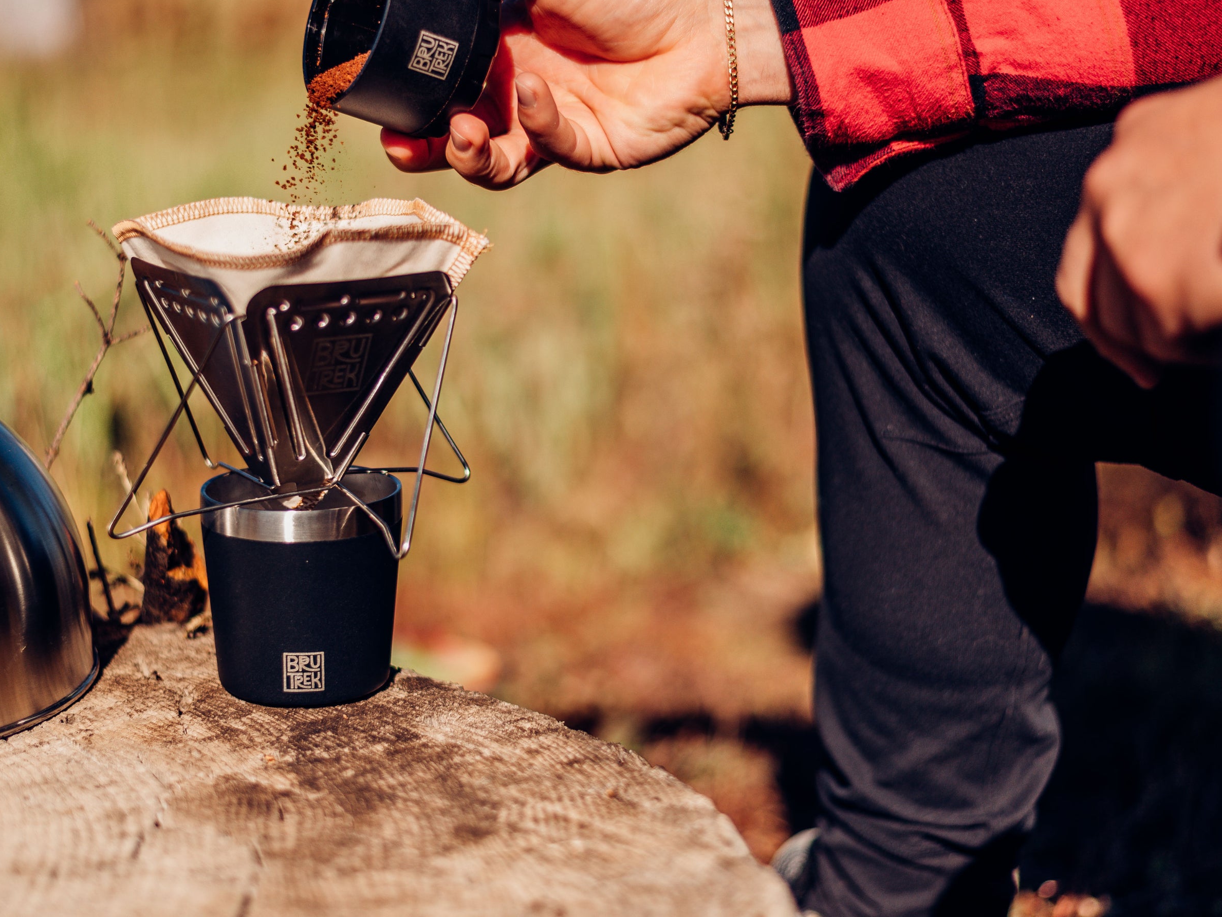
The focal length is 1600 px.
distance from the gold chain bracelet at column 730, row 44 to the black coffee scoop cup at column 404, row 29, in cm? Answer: 15.9 cm
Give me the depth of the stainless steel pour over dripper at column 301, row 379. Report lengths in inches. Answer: 23.9 in
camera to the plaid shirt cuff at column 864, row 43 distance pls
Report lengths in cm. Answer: 67.4 cm
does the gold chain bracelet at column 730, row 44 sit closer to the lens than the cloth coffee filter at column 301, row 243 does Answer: No
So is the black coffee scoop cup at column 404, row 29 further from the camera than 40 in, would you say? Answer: No
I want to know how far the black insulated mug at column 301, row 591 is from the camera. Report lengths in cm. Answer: 61.2 cm
